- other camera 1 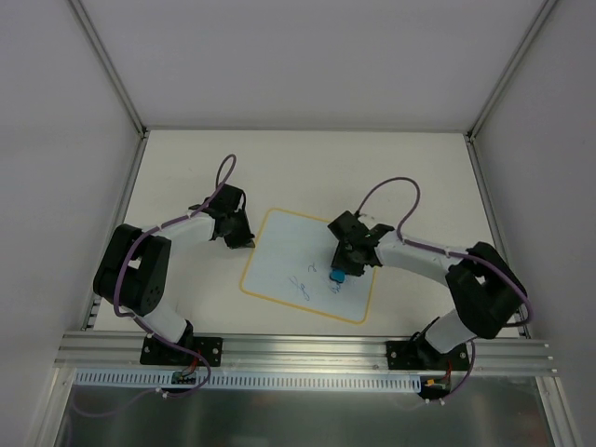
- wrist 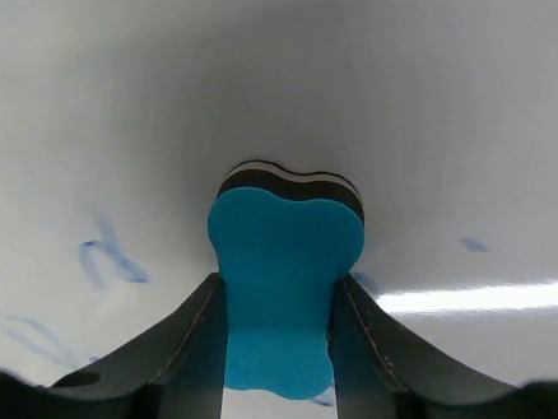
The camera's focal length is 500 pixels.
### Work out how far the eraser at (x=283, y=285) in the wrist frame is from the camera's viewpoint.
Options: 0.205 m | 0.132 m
0.132 m

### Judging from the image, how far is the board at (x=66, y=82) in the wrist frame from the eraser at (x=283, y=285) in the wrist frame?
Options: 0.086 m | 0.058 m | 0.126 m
0.086 m

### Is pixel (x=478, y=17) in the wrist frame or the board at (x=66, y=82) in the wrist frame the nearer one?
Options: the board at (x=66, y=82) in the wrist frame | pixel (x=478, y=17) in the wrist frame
pixel (x=478, y=17) in the wrist frame

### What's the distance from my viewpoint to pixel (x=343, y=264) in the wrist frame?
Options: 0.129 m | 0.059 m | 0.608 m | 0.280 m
0.129 m

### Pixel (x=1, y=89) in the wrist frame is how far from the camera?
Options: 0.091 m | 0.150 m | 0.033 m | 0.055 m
0.150 m

